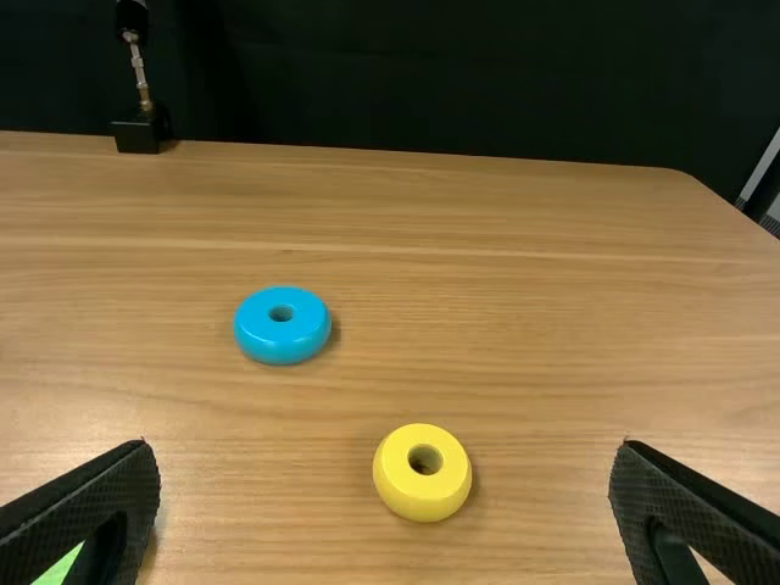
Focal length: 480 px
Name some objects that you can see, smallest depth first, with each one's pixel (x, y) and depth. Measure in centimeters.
1. yellow ring: [421, 471], 24.0 cm
2. blue ring: [284, 324], 30.1 cm

